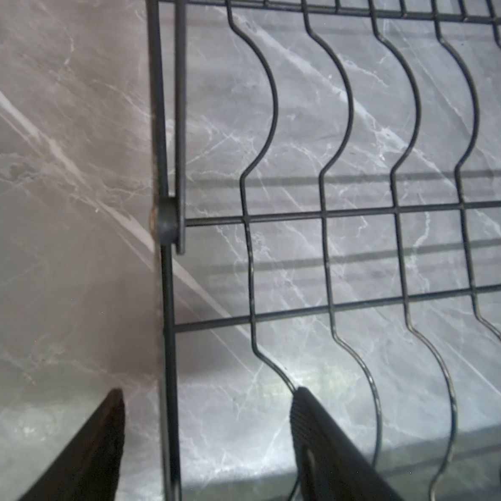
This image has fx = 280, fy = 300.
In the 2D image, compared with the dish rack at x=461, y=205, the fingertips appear lower.
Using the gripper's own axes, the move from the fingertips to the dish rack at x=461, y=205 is 143 mm to the right, 32 mm up and 91 mm forward.
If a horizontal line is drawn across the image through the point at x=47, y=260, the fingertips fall below it.
